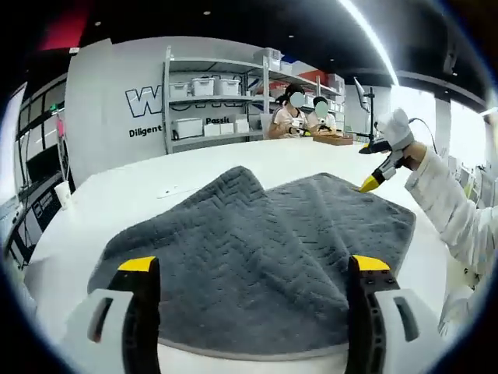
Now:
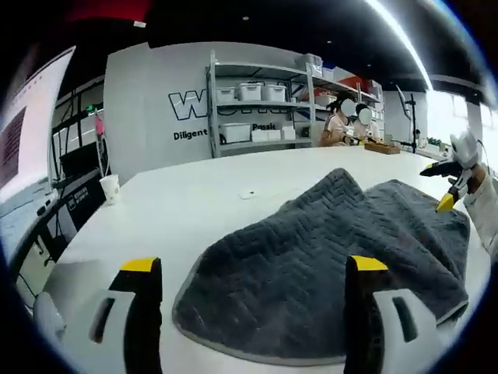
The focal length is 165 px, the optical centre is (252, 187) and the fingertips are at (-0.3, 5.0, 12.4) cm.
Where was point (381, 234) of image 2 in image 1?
[257, 237]
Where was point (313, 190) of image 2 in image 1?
[204, 189]
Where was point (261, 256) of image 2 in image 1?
[143, 249]
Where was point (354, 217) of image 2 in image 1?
[238, 217]
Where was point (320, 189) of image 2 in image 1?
[211, 189]
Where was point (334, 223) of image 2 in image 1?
[217, 222]
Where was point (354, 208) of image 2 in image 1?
[245, 207]
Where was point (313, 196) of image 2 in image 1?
[202, 196]
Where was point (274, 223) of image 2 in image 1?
[156, 221]
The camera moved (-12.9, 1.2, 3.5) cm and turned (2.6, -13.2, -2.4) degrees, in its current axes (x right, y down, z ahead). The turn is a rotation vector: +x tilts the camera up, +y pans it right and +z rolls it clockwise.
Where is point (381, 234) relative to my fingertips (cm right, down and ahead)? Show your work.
Same point in image 1: (257, 237)
Lens distortion: too large to triangulate
Estimated depth ~ 17.2 cm
Right of the camera ~ 18.3 cm
Down from the camera ~ 6.7 cm
From the fingertips = (right, down, depth) - fingertips = (18.3, 6.7, 17.2) - (-0.3, 5.0, 12.4) = (18.6, 1.7, 4.8) cm
Between the fingers? no
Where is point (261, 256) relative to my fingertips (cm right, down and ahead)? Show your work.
Same point in image 1: (143, 249)
Lens distortion: too large to triangulate
Estimated depth ~ 18.7 cm
Right of the camera ~ 1.1 cm
Down from the camera ~ 8.4 cm
From the fingertips = (right, down, depth) - fingertips = (1.1, 8.4, 18.7) - (-0.3, 5.0, 12.4) = (1.4, 3.4, 6.3) cm
Between the fingers? no
